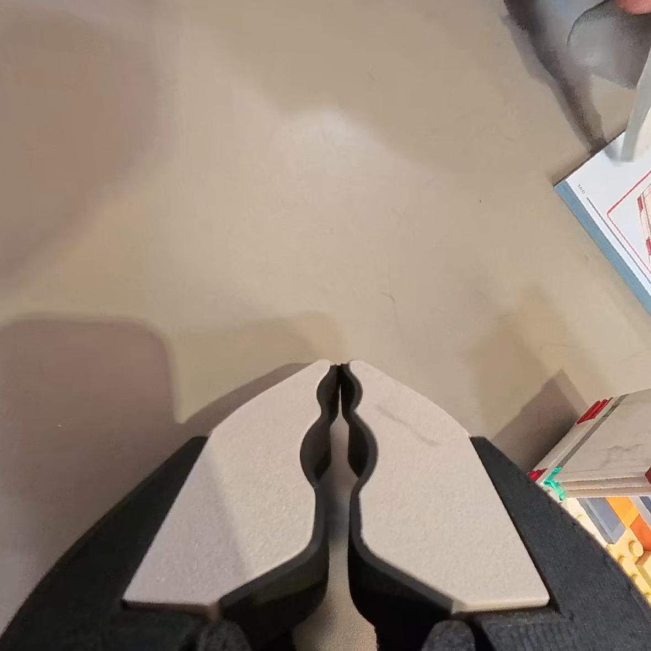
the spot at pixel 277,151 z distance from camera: 18.4 cm
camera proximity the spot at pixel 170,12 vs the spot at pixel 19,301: the spot at pixel 19,301
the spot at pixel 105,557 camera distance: 6.7 cm
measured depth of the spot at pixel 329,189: 18.6 cm
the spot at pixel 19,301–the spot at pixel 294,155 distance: 10.9 cm
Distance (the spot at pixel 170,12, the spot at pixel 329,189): 8.8 cm
